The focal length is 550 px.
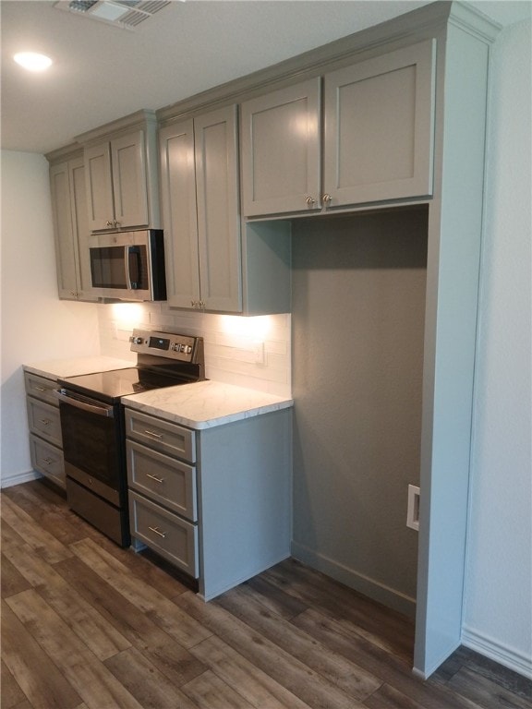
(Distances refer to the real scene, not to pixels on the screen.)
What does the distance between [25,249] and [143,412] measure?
1.93 m

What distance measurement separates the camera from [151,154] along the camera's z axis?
9.93ft

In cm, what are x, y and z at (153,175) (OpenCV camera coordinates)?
(-63, -100, 305)

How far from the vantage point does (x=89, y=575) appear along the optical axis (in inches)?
114

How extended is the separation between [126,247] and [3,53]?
4.08ft

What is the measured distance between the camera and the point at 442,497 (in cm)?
209

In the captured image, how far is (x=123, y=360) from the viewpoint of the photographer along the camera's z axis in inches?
166

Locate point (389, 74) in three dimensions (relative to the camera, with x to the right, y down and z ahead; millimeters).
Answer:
(436, -992, 1929)

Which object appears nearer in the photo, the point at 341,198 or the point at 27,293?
the point at 341,198

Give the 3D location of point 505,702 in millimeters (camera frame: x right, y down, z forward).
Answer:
(892, 1297, 2027)

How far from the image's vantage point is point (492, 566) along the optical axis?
2.22 meters

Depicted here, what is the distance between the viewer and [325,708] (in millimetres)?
2002

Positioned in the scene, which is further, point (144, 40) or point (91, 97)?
point (91, 97)

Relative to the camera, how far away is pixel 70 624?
8.26ft

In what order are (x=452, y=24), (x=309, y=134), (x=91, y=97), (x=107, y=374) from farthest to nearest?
(x=107, y=374)
(x=91, y=97)
(x=309, y=134)
(x=452, y=24)

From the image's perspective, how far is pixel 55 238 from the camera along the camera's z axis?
4.12 meters

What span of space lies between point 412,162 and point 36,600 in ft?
8.62

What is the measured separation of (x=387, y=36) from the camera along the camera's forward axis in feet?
6.29

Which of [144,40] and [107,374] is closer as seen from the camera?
[144,40]

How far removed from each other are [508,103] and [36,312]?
342cm

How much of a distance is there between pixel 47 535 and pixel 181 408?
138 centimetres

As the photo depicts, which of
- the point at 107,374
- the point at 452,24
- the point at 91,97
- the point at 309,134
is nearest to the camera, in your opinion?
the point at 452,24

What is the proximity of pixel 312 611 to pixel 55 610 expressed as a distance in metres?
1.23
